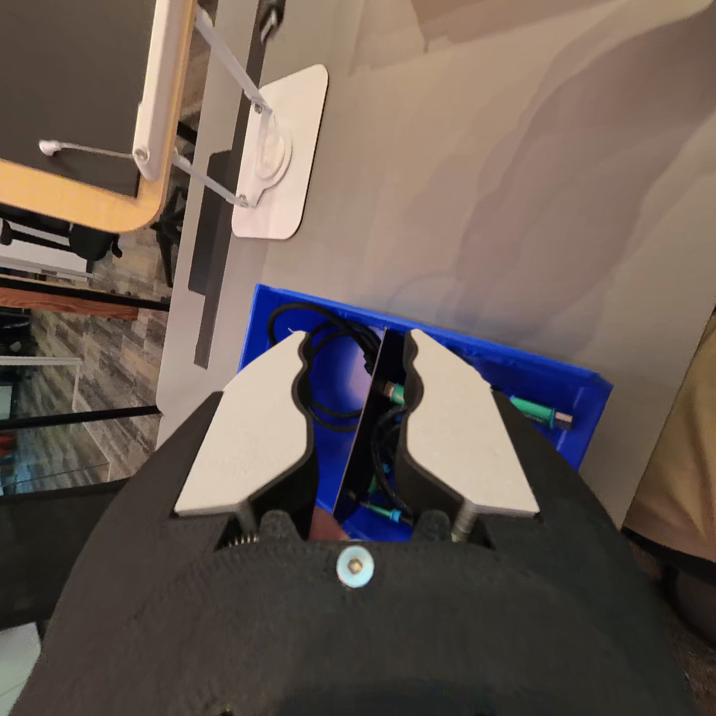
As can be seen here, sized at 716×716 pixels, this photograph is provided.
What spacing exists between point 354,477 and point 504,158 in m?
0.32

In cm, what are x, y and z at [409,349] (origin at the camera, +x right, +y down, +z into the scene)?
(2.1, -0.4, 12.1)

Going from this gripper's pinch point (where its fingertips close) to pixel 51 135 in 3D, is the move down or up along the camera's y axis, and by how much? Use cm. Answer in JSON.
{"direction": "up", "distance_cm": 20.3}

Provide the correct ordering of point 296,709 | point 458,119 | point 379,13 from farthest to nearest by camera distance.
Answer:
point 379,13
point 458,119
point 296,709

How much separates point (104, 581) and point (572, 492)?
0.09 m

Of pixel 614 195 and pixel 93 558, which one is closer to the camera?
pixel 93 558

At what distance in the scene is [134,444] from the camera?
7.982 feet

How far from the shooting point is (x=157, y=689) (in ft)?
0.12

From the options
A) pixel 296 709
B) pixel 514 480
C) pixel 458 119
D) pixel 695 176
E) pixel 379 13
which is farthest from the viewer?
pixel 379 13

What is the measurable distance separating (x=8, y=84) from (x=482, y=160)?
0.44 m

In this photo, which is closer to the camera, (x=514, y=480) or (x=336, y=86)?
(x=514, y=480)

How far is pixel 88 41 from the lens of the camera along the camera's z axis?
277mm

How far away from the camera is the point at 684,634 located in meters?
0.68

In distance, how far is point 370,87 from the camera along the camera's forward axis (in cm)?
35.2

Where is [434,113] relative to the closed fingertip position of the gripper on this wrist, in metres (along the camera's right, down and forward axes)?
(0.078, -0.239, 0.163)

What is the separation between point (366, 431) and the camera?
27.1 centimetres

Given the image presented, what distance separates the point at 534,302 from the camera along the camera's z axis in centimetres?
25.1

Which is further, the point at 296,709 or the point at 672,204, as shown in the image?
the point at 672,204

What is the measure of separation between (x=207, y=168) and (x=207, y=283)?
8.58 inches

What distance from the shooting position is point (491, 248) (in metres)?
0.27

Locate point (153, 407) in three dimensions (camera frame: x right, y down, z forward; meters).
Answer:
(-1.134, 0.277, 1.669)

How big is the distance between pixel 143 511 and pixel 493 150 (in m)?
0.35

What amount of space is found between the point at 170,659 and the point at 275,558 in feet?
0.05

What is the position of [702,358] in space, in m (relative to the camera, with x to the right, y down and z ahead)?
(0.263, 0.000, 0.229)

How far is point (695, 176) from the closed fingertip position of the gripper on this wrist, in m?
0.26

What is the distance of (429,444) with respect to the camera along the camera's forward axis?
0.245 ft

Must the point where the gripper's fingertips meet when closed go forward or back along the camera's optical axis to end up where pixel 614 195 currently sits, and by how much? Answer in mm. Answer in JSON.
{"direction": "forward", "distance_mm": 80}
